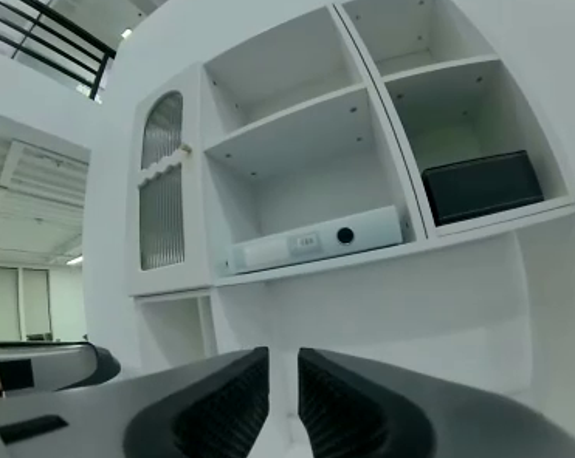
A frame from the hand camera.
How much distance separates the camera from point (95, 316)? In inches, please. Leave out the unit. 43.8
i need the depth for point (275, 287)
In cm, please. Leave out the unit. 67.9
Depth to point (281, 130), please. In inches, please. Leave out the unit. 20.4
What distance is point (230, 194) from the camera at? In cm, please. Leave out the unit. 61.2
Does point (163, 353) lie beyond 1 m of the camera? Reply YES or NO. NO
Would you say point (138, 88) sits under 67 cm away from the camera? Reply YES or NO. NO
